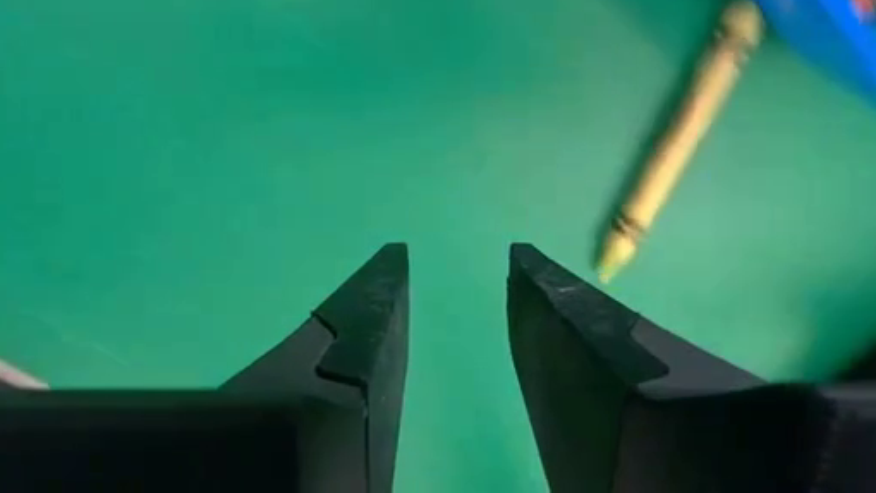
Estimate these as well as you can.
left or right the loose tan crayon located at (x=677, y=133): right
